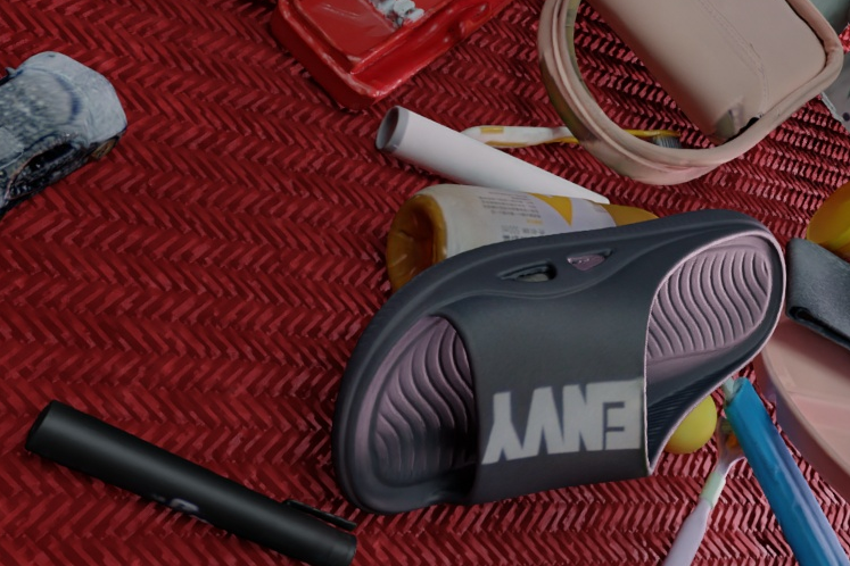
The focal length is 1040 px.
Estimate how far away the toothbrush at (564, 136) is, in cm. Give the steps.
Opposite edges: (465, 135), (678, 135)
Real size across the line of sight ≈ 13.2 cm
Size in the image = 678 - 465 = 213 px
Distance from the camera = focal length * real size / size in the image = 1040 * 13.2 / 213 = 64.5 cm
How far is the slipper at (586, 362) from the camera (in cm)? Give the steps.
Opposite edges: (337, 393), (776, 325)
Real size across the line of sight ≈ 20.3 cm
Size in the image = sqrt((776 - 337)^2 + (393 - 325)^2) = 444 px
Distance from the camera = focal length * real size / size in the image = 1040 * 20.3 / 444 = 47.5 cm
